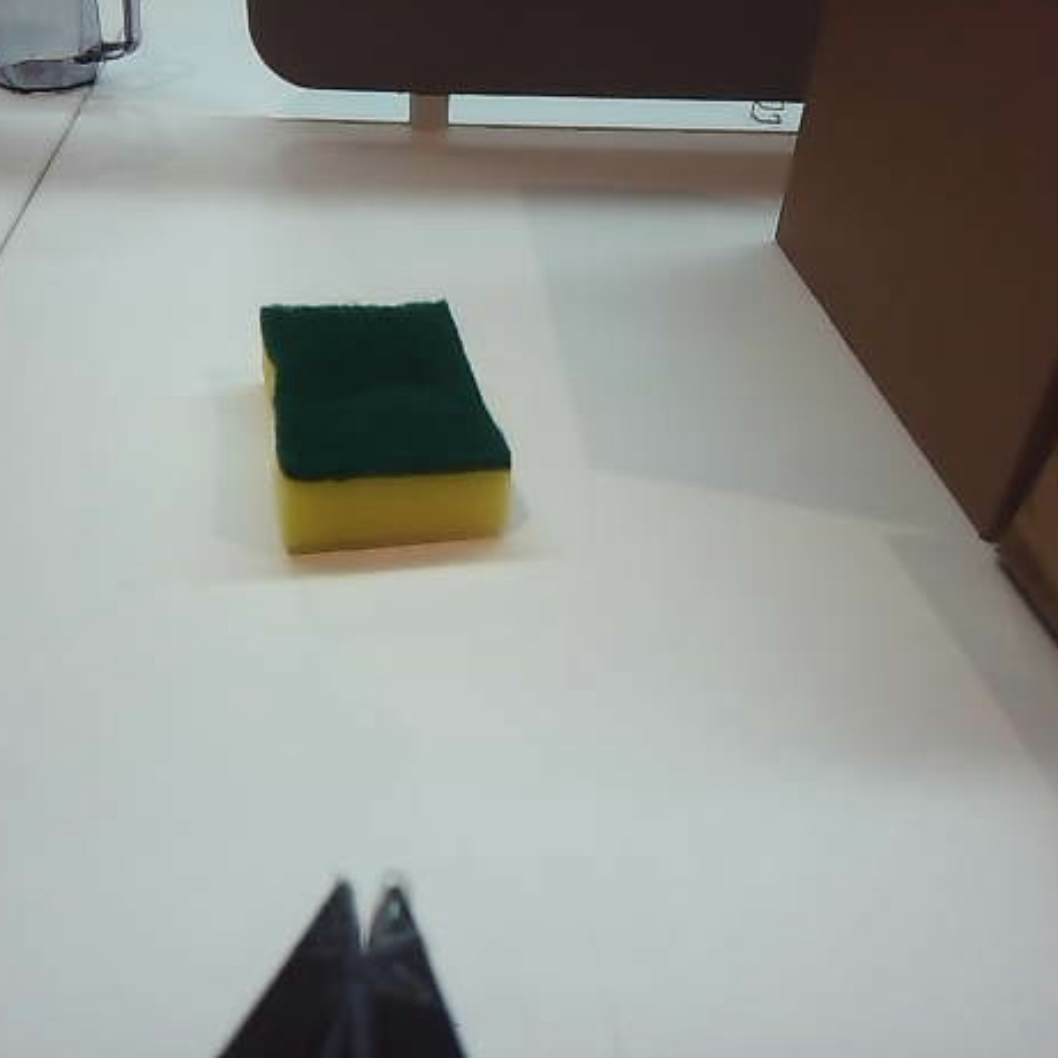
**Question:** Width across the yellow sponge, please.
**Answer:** 0.067 m

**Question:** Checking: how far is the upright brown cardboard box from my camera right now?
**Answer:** 0.331 m

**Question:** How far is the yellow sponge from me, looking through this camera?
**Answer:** 0.321 m

